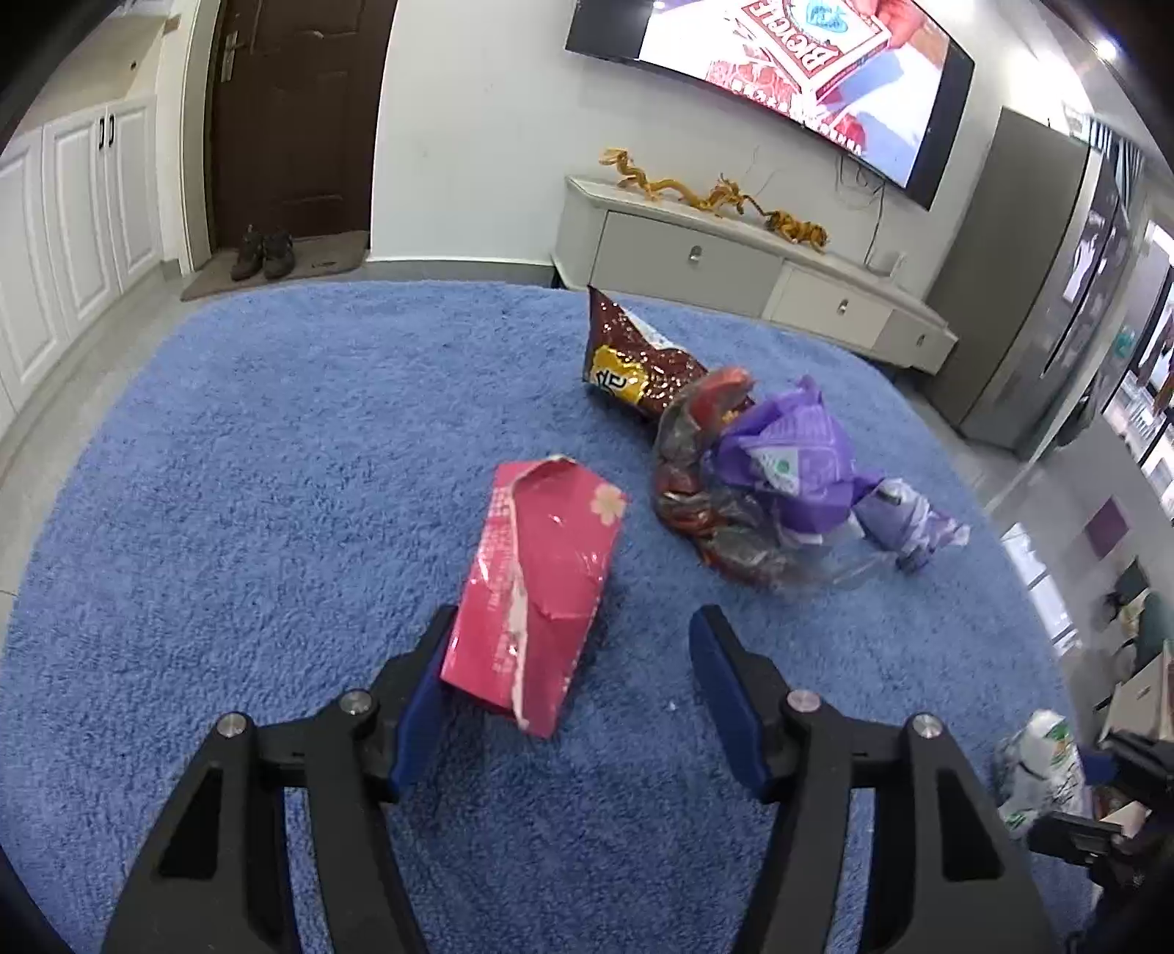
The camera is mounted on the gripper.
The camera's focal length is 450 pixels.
Q1. From this vantage point, how far off is the torn pink box at (x=535, y=587), in inches? Return JSON.
A1. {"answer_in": 4}

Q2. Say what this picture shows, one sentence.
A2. A wrist-camera view of a black two-finger gripper over a blue fuzzy surface with a torn pink box and several crumpled wrappers, in a home interior.

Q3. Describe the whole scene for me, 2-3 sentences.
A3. A black gripper with blue inner pads reaches over a blue fuzzy surface holding a torn pink box, a shiny dark red bag, clear plastic and purple wrappers. Behind it are a brown door with shoes on a mat, white cabinets, and a low TV stand with a yellow dragon-like decoration. A wall-mounted TV is on, and a tall grey fridge stands to the right.

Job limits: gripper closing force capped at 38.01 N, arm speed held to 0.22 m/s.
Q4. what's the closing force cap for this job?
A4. 38.01 N

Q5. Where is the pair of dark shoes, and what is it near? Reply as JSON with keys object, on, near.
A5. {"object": "pair of dark shoes", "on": "doormat", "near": "brown door"}

